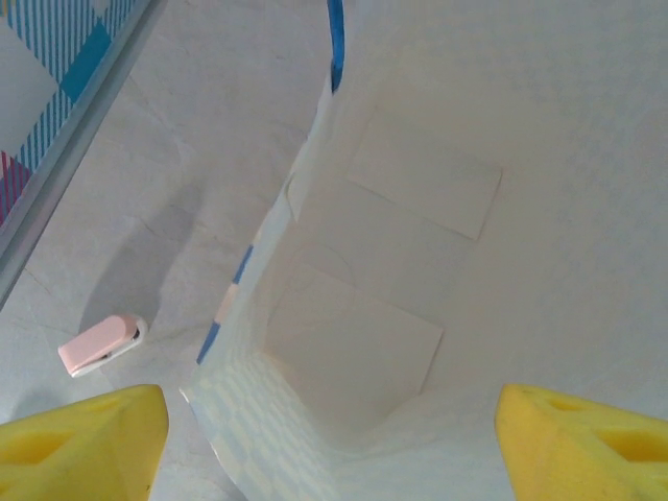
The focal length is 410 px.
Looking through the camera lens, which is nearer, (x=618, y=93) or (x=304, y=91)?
(x=618, y=93)

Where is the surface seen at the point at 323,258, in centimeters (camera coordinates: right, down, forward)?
(-0.5, 0.6, 39.4)

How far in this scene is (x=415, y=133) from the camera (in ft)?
1.43

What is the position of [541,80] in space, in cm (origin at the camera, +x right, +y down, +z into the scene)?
(15.2, -12.2, 29.0)

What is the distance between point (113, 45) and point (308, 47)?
22.4 cm

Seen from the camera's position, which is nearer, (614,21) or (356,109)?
(614,21)

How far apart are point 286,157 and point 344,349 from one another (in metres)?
0.20

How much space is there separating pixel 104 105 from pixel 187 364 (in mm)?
270

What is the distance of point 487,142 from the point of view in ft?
1.34

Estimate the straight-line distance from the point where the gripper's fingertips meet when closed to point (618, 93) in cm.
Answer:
28.8

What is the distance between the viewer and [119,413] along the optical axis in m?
0.07

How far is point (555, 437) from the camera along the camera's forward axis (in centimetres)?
7.0

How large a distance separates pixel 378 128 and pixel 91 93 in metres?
0.31

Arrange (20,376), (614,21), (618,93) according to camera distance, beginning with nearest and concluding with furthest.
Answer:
(614,21) < (618,93) < (20,376)

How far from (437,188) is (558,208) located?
12.7cm

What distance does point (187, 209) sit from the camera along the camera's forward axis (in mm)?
388

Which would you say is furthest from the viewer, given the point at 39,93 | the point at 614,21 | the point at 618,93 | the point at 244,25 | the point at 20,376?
the point at 244,25

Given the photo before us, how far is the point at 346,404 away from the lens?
36.8cm

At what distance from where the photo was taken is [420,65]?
0.35 m

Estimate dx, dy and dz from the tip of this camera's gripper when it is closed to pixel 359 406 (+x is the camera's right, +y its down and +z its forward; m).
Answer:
(0.028, 0.104, 0.276)

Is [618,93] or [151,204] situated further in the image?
[151,204]

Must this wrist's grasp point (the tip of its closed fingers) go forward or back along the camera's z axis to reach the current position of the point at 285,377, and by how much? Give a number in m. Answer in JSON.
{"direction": "forward", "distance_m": 0.274}

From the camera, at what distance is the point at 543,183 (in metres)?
0.44

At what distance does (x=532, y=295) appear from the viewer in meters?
0.41

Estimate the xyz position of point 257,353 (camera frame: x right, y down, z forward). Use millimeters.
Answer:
(-64, 91, 368)

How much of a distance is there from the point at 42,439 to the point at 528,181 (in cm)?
46.8

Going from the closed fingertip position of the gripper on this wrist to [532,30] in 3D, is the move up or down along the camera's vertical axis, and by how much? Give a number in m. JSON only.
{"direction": "up", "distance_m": 0.174}
